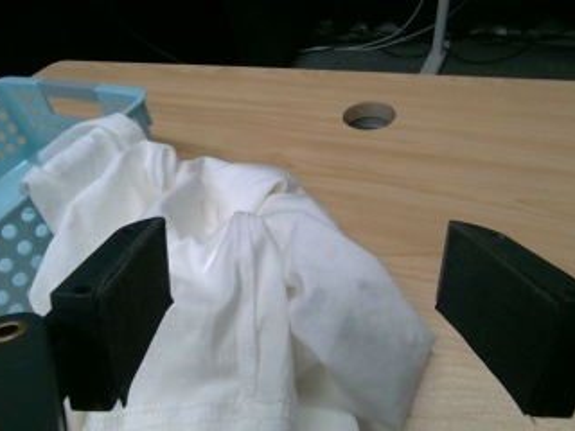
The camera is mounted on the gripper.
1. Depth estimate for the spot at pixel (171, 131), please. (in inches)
The depth is 16.4 inches.
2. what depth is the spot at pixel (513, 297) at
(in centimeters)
About 7.3 centimeters.
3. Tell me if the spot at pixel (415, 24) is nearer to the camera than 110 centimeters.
No.
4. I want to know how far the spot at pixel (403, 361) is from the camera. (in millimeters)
That's 193 millimeters.
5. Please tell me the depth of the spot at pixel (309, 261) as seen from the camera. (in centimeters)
Approximately 19.7 centimeters.
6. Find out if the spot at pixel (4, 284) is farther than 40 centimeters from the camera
No.
